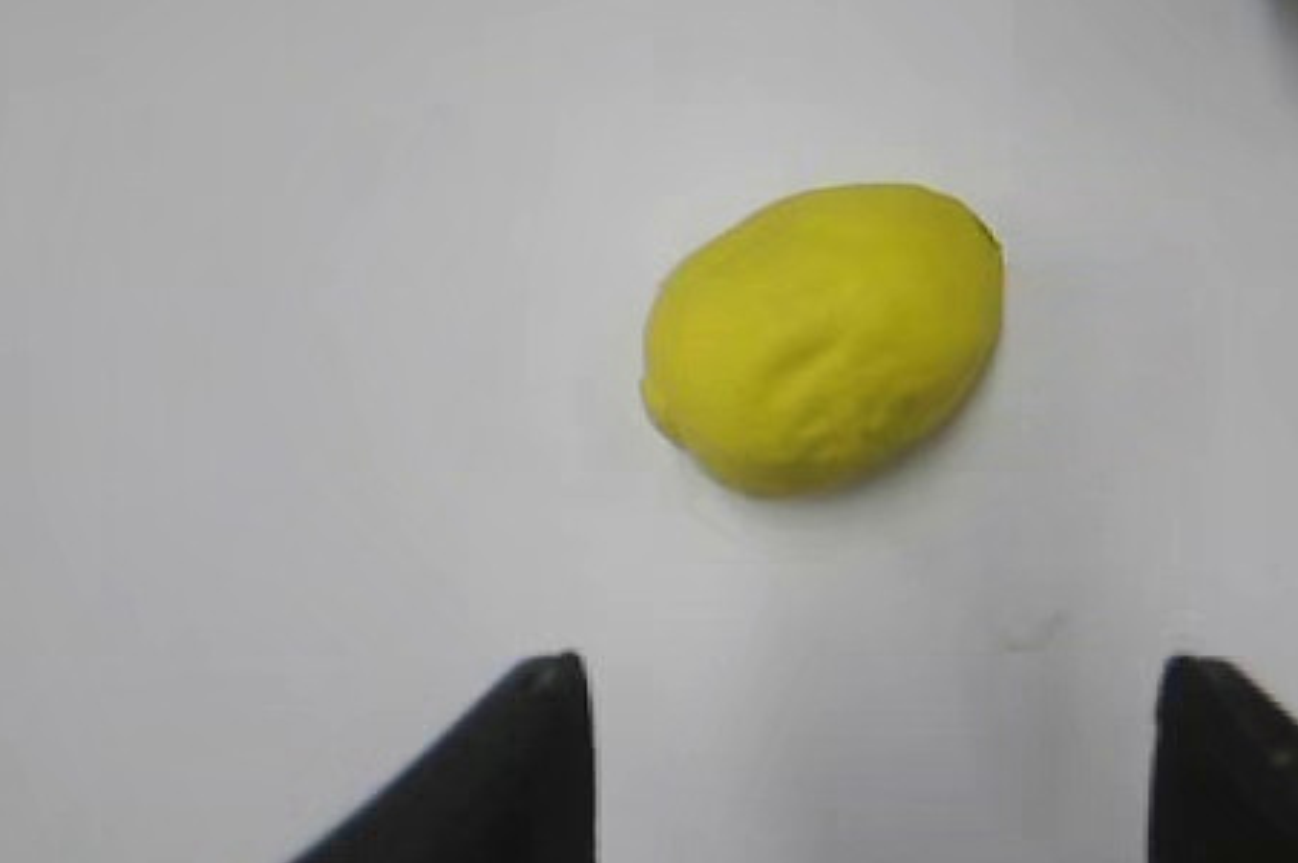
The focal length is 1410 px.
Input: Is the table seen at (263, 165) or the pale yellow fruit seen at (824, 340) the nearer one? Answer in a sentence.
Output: In the comparison between the table seen at (263, 165) and the pale yellow fruit seen at (824, 340), the closer to the camera is the pale yellow fruit.
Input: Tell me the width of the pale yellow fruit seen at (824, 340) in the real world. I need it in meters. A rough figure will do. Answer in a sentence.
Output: Measured across, the pale yellow fruit seen at (824, 340) comes to 0.08 m.
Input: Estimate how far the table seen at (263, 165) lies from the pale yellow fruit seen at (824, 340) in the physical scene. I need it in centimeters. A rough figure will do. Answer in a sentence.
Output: The estimated distance from the table seen at (263, 165) to the pale yellow fruit seen at (824, 340) is 17 cm.
